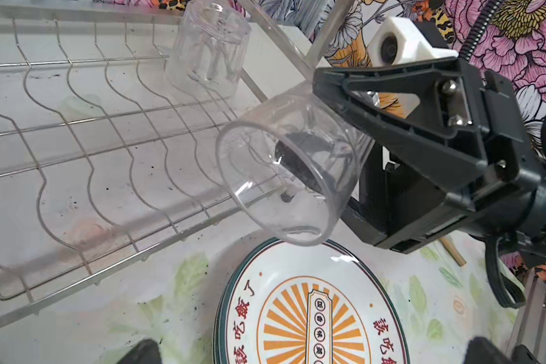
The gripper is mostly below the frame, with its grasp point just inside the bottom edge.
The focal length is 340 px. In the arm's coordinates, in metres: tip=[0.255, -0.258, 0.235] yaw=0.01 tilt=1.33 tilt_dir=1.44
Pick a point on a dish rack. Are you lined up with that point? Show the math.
Dish rack: pixel (32, 170)
Going straight down, the gripper lands: below the image
Offset right in the image ≈ -0.169 m
Offset up in the image ≈ 0.193 m
Image right, in the arm's axes = (cos(yaw), sin(yaw)) = (cos(0.01), sin(0.01)) = (1.000, 0.010)
Image up, in the arm's axes = (-sin(yaw), cos(yaw)) = (-0.010, 1.000)
Move = offset right × image right + offset up × image up = -0.169 × (1.000, 0.010) + 0.193 × (-0.010, 1.000) = (-0.171, 0.191) m
Goal = tip + move = (0.255, -0.258) + (-0.171, 0.191) = (0.084, -0.067) m
Distance to move = √((-0.171)² + 0.191²) = 0.256 m
Lined up (within 0.02 m)? 0.256 ≥ 0.02, so no
